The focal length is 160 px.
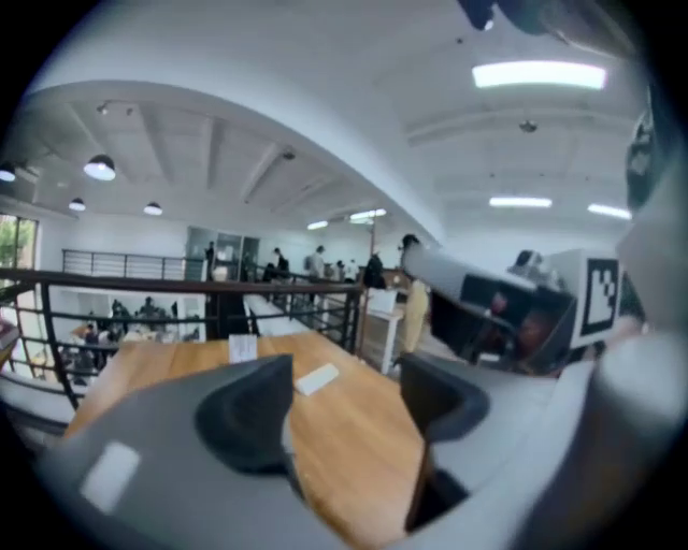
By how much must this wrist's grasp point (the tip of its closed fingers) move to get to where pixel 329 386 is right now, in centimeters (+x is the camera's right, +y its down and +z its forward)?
(-6.0, 32.0, 37.4)

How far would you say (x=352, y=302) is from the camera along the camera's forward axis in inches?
67.18

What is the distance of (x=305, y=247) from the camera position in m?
7.180

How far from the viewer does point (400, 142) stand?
1911mm

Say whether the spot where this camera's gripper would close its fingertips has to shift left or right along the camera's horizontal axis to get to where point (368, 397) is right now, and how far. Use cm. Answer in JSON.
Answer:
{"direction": "right", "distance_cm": 6.6}

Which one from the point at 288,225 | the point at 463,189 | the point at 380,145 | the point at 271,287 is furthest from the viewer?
the point at 288,225

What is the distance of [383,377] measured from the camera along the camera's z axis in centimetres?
55.5

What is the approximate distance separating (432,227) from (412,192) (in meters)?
1.139

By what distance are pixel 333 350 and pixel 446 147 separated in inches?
135.54

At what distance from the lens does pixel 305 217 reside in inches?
257.67

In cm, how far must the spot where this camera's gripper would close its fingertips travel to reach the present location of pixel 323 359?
62.7

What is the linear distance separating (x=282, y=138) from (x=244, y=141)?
2827 millimetres

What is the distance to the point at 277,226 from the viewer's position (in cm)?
643.1

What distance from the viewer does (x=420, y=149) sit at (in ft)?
7.650

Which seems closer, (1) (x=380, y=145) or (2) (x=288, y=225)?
(1) (x=380, y=145)

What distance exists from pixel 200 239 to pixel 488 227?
925.3 cm

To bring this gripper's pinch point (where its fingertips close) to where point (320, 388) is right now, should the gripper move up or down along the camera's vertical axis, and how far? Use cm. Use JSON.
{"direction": "down", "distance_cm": 31.8}

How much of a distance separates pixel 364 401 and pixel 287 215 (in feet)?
22.940

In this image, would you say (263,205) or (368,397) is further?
(263,205)

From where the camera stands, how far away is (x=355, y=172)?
1410 millimetres

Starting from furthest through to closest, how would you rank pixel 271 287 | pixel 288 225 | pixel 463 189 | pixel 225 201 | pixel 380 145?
pixel 288 225 → pixel 225 201 → pixel 463 189 → pixel 380 145 → pixel 271 287

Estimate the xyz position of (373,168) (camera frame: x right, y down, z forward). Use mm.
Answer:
(307, -1155, 1550)

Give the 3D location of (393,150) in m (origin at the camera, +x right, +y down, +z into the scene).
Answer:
(0.650, -1.657, 1.804)

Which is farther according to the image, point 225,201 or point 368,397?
point 225,201

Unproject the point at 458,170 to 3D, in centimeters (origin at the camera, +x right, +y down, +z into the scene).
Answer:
(230.3, -214.1, 256.8)

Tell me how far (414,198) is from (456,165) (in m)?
1.431

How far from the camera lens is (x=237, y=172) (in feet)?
11.750
